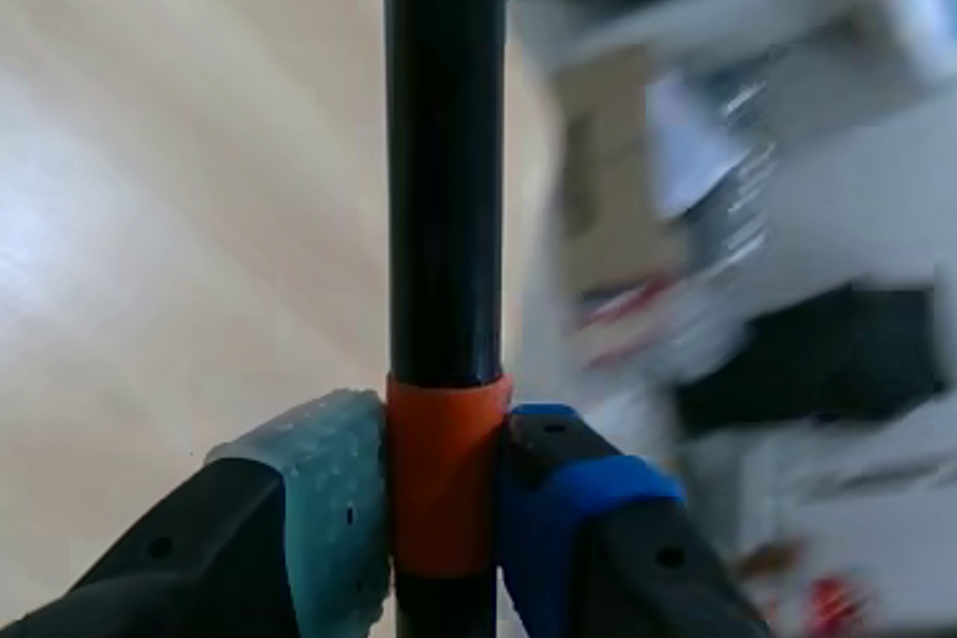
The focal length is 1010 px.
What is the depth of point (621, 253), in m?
1.97
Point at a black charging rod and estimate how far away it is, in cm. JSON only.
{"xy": [441, 106], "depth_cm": 10.0}
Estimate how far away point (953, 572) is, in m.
2.38
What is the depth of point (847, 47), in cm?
213.9
